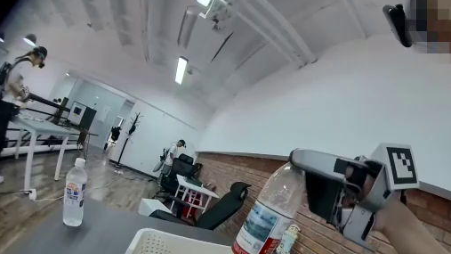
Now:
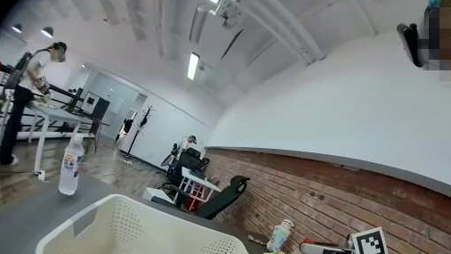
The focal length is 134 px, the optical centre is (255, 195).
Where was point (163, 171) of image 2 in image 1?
[154, 178]
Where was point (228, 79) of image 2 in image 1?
[217, 82]
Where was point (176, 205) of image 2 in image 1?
[177, 216]
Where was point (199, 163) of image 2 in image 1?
[192, 169]
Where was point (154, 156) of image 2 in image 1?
[144, 163]
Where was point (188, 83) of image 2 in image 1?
[176, 87]
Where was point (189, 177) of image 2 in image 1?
[186, 185]
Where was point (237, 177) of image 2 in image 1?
[237, 184]
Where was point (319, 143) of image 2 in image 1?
[320, 150]
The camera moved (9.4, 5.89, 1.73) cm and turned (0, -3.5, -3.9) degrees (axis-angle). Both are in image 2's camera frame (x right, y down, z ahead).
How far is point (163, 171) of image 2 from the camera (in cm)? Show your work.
In image 1: (154, 178)
Lens distortion: too large to triangulate
Estimated depth ≈ 410.9 cm
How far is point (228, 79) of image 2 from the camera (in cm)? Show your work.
In image 1: (217, 82)
Lens distortion: too large to triangulate
Estimated depth ≈ 287.0 cm
